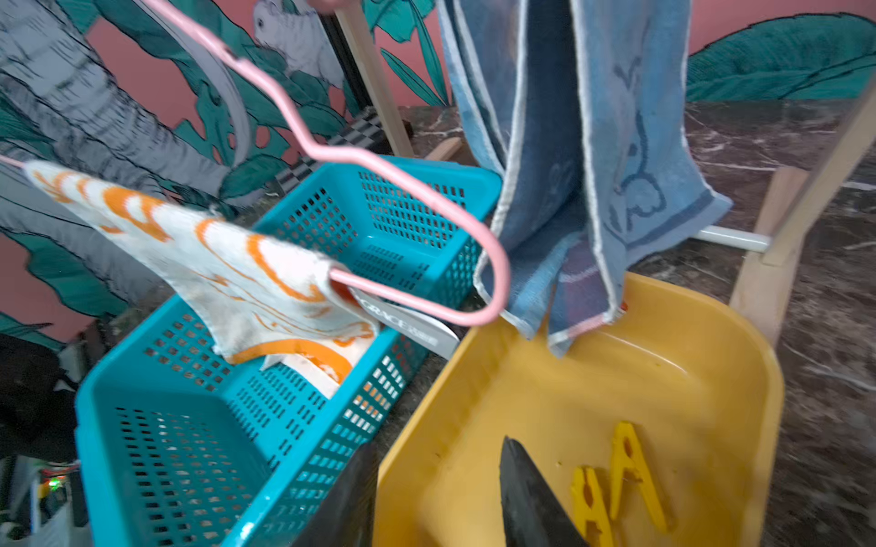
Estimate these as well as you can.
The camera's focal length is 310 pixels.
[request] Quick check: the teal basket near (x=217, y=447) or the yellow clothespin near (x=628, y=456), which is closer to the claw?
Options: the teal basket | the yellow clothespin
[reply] the yellow clothespin
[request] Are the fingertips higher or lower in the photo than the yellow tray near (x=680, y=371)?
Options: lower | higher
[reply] lower
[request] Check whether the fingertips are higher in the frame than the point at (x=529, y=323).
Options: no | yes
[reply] no
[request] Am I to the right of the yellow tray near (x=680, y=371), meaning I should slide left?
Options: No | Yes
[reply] No
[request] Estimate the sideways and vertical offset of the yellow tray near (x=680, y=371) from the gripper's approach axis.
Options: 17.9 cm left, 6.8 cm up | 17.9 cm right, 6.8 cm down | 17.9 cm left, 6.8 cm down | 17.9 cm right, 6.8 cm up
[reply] 17.9 cm right, 6.8 cm down
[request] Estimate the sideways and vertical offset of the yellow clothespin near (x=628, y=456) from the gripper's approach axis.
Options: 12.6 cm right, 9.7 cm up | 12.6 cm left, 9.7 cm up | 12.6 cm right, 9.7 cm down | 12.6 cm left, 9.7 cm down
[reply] 12.6 cm right, 9.7 cm down
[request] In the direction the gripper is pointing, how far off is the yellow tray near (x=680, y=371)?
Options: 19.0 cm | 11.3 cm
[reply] 11.3 cm
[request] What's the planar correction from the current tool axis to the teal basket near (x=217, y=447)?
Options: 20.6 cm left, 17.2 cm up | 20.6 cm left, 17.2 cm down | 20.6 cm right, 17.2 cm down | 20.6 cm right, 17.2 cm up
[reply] 20.6 cm left, 17.2 cm down
